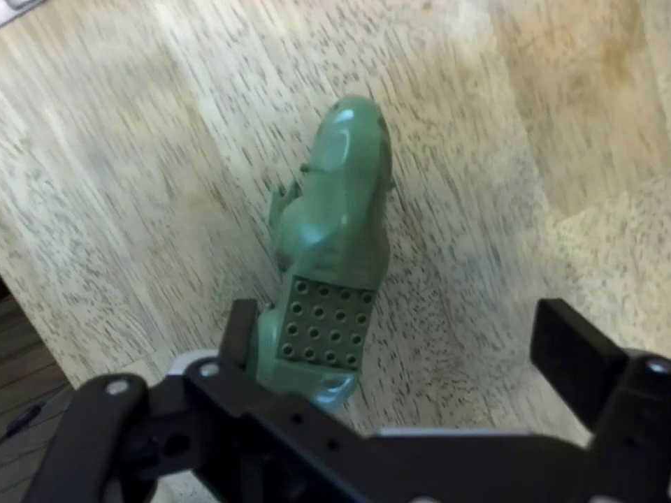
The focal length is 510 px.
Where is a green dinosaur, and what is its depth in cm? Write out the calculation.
Pixel: (333, 237)
Edge pixels: (272, 242), (388, 259)
Size in the image = sqrt((388 - 272)**2 + (259 - 242)**2) = 117 px
Real size ~ 4.2 cm
Depth = focal length * real size / size in the image = 510 * 4.2 / 117 = 18.3 cm
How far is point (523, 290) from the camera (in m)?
0.247
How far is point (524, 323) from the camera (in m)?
0.251
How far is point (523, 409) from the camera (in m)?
0.262
